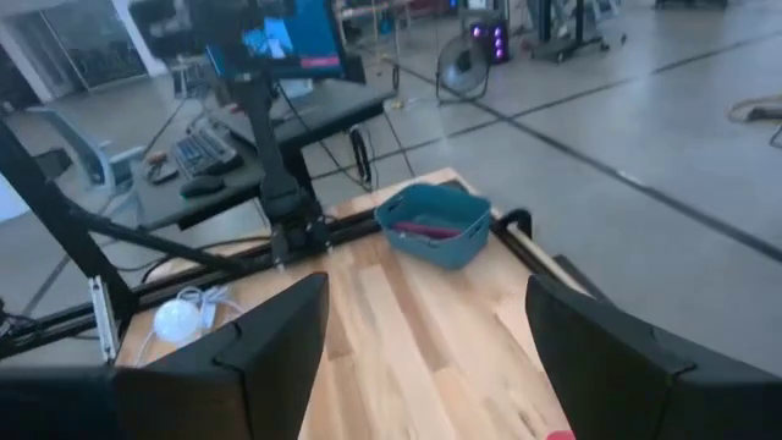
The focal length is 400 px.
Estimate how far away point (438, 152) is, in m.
3.279
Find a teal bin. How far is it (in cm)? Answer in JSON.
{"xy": [435, 225], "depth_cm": 81.6}
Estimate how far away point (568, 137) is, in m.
3.025
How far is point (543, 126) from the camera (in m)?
3.282
